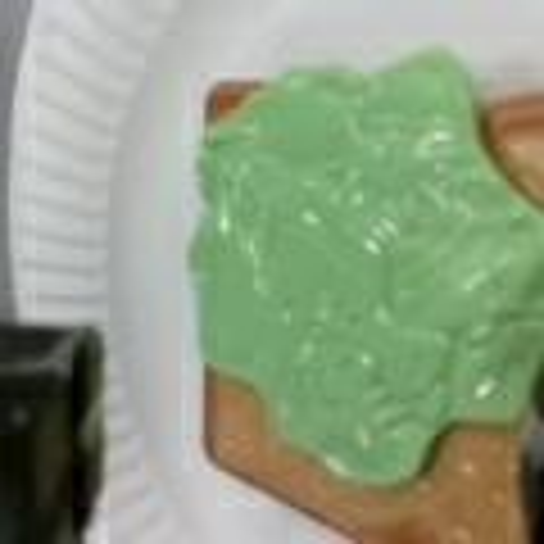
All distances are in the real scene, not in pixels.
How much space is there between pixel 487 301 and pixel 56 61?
0.385 ft

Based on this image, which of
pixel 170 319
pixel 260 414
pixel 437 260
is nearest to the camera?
pixel 437 260

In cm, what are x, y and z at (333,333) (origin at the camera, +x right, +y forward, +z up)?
(0.7, 11.8, -0.7)

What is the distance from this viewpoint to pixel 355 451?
0.392 feet

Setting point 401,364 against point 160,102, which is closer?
point 401,364

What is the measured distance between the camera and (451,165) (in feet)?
0.331

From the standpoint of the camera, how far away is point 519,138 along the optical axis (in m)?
0.095

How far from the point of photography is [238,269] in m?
0.130

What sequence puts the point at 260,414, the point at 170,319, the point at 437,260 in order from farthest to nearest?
the point at 170,319 → the point at 260,414 → the point at 437,260

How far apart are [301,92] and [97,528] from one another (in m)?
0.132

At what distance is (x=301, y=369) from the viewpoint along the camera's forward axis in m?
0.124

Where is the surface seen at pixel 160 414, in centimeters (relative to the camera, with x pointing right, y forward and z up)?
(-3.5, 18.2, -3.2)

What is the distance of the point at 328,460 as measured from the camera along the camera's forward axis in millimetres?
124

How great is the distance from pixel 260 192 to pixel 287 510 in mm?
79

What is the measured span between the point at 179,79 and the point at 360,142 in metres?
0.062

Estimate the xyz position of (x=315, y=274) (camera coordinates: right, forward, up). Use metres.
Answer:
(0.004, 0.118, 0.003)

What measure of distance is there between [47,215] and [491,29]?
11.7 cm

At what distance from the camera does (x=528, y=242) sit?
0.096m

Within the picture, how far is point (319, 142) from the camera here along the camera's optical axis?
0.114 metres

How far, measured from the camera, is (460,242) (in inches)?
3.98

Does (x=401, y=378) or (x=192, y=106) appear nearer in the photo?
(x=401, y=378)

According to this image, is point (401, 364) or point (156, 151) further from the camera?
point (156, 151)
